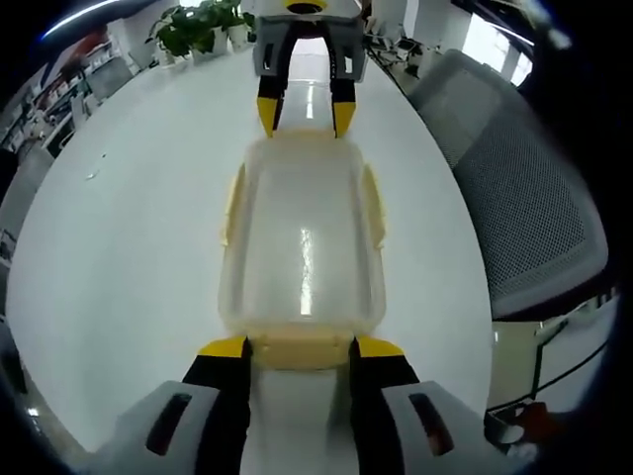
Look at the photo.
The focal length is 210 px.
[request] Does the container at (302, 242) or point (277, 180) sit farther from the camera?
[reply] Point (277, 180) lies farther out.
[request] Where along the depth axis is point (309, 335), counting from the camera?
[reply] Estimated at 11.3 centimeters.
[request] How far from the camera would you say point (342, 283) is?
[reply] Somewhere near 13.8 centimeters.
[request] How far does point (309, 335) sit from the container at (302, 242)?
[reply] Looks like 6.5 centimeters.
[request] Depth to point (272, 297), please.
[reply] 13.2 centimeters from the camera.
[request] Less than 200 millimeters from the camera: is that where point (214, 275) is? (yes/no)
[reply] Yes
